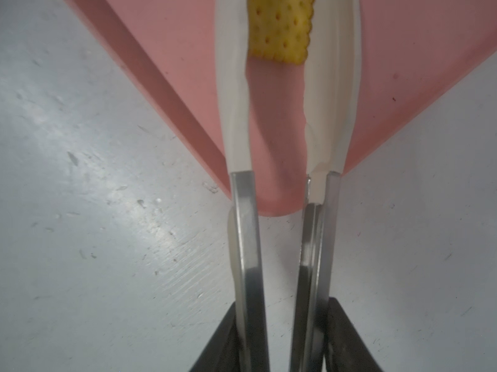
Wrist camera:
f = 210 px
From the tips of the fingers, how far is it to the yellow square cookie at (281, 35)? About 12.3 cm
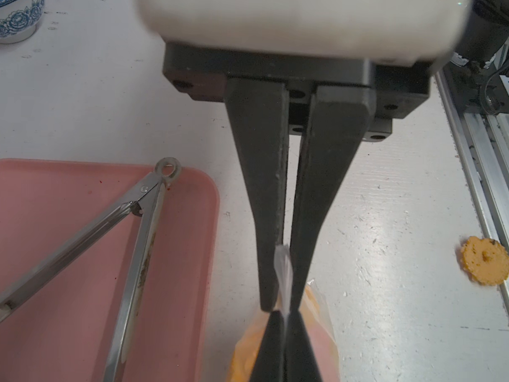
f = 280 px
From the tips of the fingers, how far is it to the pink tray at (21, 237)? About 24.5 cm
